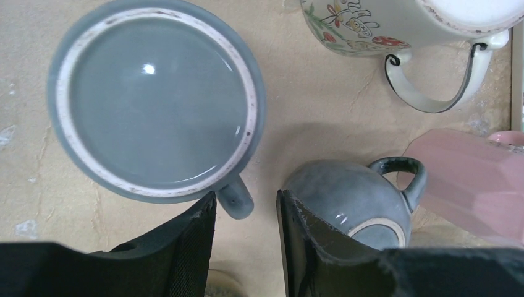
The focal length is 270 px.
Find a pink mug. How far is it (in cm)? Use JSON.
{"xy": [474, 164], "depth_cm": 20.5}
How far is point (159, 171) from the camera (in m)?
0.135
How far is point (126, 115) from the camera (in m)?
0.125
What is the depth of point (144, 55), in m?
0.120
